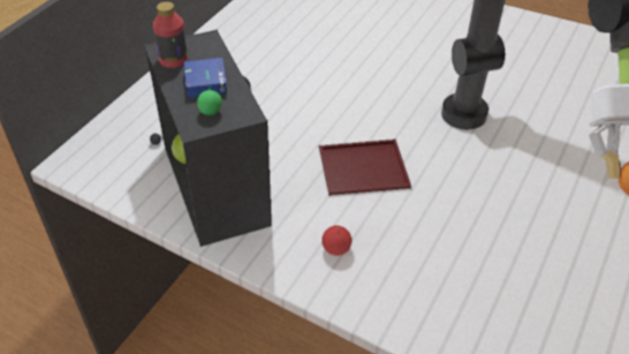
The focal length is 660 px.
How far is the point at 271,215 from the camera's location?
1.33 metres

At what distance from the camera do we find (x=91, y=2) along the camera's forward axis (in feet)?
4.70

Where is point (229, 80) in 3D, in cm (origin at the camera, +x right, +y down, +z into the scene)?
(-15.9, -18.2, 123.2)

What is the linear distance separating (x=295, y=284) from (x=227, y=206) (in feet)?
0.64

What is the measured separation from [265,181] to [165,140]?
35.3 cm

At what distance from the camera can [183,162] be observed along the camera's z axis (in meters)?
1.44

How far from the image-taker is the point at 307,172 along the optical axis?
57.70 inches

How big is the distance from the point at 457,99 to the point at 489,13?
23.2 centimetres

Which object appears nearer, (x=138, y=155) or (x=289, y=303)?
(x=289, y=303)

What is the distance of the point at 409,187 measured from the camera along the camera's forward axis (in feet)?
4.70

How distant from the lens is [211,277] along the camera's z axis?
230.1 centimetres

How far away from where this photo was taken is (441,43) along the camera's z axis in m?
1.82

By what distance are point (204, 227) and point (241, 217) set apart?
7.6 centimetres

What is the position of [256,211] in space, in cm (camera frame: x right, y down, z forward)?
(-11.5, 6.8, 130.3)

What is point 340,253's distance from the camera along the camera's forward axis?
4.196 feet
